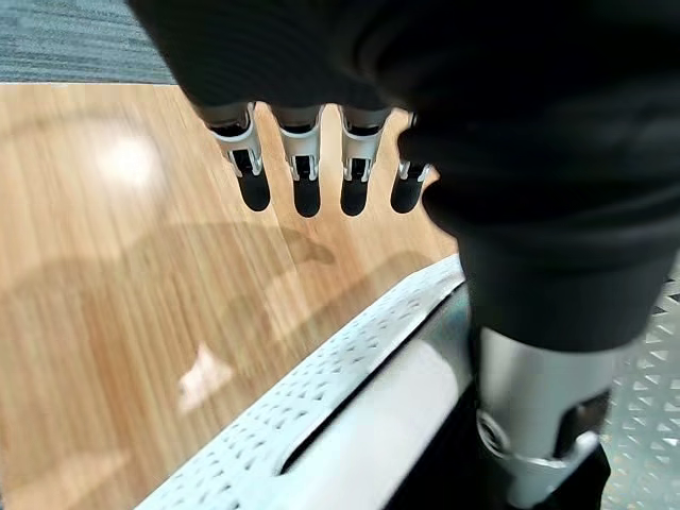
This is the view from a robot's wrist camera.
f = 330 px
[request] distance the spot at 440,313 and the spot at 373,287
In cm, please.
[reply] 14.9 centimeters
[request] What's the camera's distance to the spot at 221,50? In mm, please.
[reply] 67 millimeters
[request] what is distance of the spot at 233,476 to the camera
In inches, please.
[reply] 3.6 inches
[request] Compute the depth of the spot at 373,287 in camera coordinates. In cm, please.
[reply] 24.7 centimeters
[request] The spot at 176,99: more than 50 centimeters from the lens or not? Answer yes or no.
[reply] no
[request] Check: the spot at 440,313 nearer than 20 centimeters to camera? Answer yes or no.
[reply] yes
